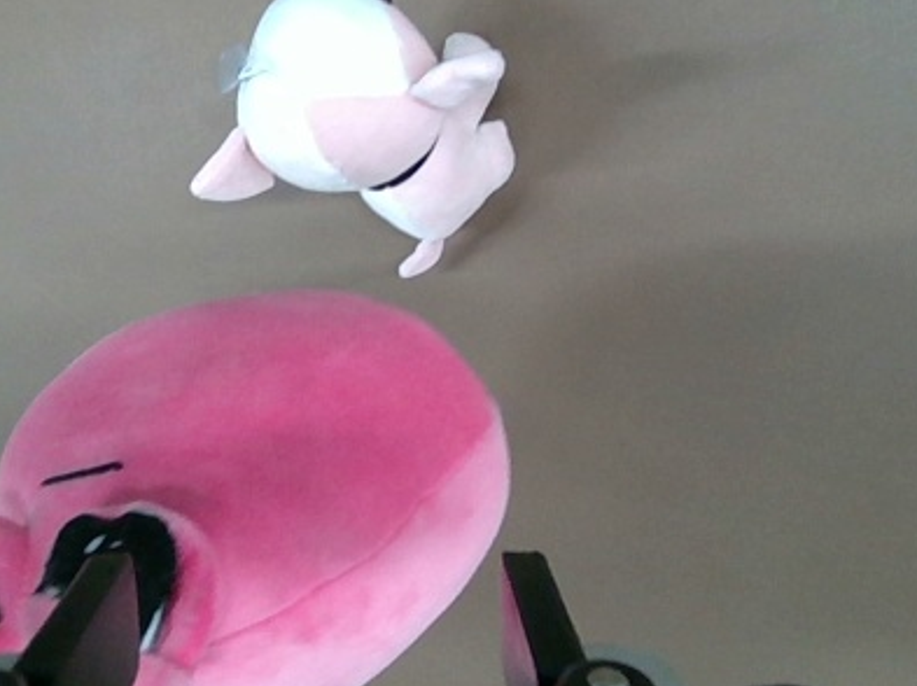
<question>In 3D, how far are the fingertips from the pink toy at (348, 103) (meters)?</question>
<answer>0.293 m</answer>
